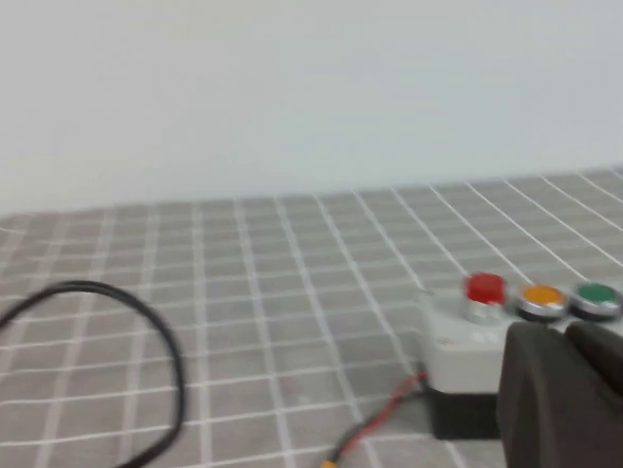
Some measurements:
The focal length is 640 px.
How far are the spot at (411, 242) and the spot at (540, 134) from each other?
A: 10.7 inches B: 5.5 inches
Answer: A
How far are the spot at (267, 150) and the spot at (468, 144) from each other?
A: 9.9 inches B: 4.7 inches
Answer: A
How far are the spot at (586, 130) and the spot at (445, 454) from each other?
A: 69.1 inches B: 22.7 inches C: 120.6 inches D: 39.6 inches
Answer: B
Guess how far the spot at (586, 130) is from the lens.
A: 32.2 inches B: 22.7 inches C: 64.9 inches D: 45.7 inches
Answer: A
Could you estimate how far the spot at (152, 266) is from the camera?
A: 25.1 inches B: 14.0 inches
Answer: A
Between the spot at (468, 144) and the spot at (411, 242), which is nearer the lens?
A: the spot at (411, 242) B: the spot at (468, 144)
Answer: A
